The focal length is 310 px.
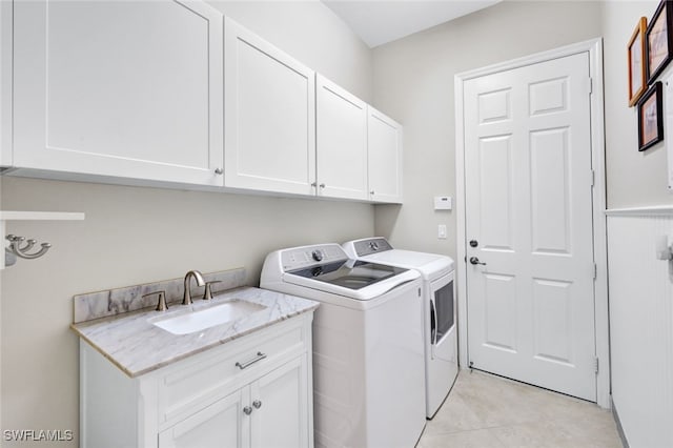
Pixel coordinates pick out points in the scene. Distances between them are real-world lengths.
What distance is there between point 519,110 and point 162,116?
7.91 ft

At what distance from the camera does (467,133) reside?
8.34 feet

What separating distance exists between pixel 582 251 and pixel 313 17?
2570 millimetres

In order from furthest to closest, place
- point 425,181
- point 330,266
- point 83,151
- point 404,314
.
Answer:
point 425,181 → point 330,266 → point 404,314 → point 83,151

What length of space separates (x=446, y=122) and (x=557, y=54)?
848 mm

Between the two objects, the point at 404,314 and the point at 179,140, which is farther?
the point at 404,314

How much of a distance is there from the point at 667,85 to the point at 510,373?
2.09 m

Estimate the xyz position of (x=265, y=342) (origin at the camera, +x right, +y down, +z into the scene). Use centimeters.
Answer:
(-28, 47, 123)

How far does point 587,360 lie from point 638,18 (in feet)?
6.69

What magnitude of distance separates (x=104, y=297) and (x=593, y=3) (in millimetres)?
3308

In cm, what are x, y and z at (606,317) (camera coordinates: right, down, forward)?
(180, 62, 206)

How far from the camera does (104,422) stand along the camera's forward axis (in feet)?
3.36

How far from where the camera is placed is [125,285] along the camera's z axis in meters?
1.29

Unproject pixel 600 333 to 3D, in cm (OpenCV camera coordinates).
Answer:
(179, 74, 208)

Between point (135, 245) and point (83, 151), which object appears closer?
point (83, 151)

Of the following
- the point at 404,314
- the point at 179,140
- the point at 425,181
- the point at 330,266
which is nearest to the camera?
the point at 179,140

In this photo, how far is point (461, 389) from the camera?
89.4 inches

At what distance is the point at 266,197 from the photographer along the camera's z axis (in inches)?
76.0

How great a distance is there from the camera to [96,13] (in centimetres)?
95

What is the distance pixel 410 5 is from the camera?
2.45 m

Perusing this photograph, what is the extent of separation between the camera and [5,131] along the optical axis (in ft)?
2.59

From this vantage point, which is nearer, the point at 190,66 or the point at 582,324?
the point at 190,66

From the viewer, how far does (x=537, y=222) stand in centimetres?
227
